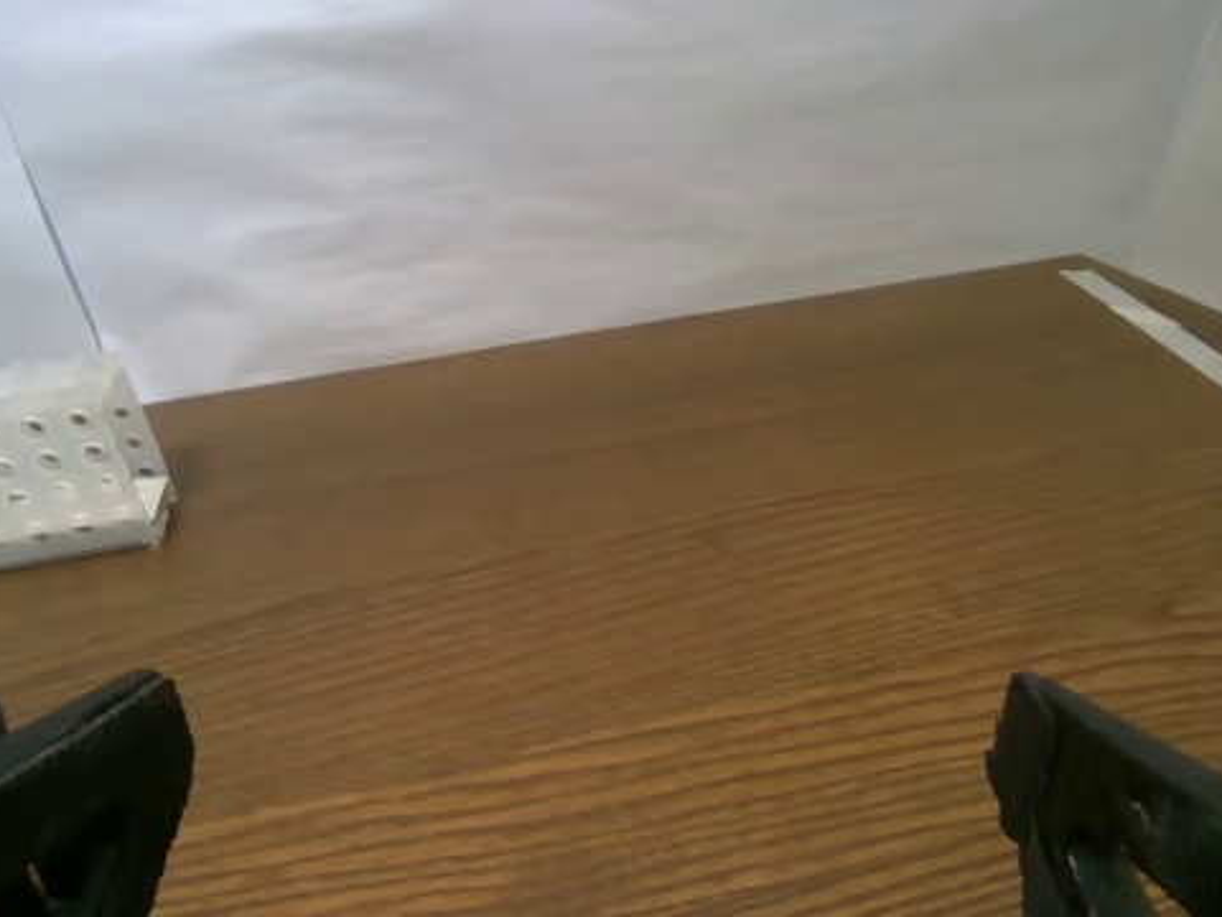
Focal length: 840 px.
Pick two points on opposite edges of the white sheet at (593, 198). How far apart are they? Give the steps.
Physical size ≈ 81.9 cm
Edges: (47, 198), (1139, 198)
Size in pixels = 1139 - 47 = 1092 px
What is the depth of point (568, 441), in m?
0.510
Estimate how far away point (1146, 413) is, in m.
0.486
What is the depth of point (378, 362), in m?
0.623
